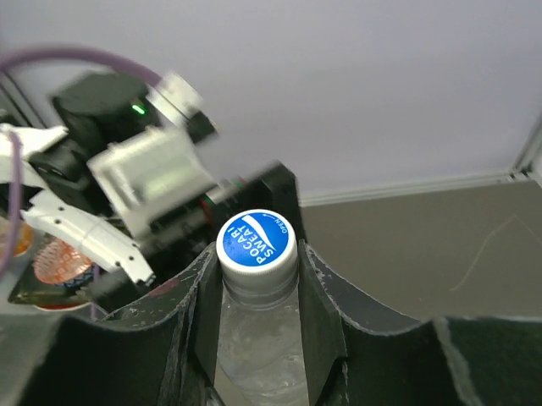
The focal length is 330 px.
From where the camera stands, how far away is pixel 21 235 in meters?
0.712

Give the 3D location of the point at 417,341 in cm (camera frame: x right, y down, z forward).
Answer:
(1.8, 1.6, 4.0)

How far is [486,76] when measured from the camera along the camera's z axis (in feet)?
2.022

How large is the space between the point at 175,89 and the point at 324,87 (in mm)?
501

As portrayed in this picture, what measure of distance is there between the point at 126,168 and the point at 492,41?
2.209 feet

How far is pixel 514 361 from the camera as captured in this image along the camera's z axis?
31mm

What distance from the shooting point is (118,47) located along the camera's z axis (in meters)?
0.545

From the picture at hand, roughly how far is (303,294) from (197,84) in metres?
0.560

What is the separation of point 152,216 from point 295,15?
0.468 metres

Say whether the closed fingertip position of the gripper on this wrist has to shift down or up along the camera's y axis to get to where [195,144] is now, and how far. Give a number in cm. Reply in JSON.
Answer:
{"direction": "up", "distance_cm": 5.2}

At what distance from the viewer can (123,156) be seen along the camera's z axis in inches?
5.64

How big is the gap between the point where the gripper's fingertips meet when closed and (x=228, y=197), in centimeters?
6.1

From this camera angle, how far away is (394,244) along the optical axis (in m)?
0.646

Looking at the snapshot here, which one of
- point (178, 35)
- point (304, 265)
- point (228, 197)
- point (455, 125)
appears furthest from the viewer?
point (455, 125)

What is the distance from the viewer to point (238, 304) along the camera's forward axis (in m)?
0.130

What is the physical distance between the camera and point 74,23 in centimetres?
51.6

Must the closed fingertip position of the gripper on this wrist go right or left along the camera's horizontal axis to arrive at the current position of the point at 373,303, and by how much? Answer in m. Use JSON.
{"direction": "right", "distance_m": 0.030}

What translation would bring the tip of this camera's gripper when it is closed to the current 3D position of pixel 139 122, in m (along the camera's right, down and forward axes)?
(-0.084, -0.076, 0.072)

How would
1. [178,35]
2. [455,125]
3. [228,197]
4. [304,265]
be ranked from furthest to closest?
[455,125], [178,35], [228,197], [304,265]

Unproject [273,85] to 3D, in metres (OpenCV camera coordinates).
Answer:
(0.006, -0.222, 0.609)

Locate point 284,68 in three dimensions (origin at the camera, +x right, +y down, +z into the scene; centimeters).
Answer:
(2.3, -24.4, 58.5)

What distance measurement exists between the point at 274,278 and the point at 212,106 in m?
0.572

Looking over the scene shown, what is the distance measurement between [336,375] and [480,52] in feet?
2.287

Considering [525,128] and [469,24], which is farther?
[525,128]

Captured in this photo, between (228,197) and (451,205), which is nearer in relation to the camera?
(228,197)

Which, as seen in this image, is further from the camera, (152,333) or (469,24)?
(469,24)

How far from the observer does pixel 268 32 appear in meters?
0.540
